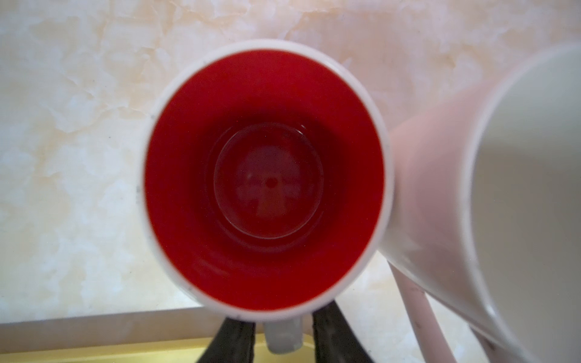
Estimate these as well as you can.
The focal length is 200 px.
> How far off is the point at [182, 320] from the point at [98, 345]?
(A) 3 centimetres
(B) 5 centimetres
B
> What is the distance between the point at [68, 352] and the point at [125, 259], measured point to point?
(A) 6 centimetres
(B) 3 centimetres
A
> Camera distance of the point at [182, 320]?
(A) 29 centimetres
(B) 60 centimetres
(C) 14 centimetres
C
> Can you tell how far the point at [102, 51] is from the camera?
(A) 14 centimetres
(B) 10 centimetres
A
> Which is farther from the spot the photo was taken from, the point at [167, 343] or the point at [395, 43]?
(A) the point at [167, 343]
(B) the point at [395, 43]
B
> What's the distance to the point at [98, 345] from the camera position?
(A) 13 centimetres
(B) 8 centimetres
A
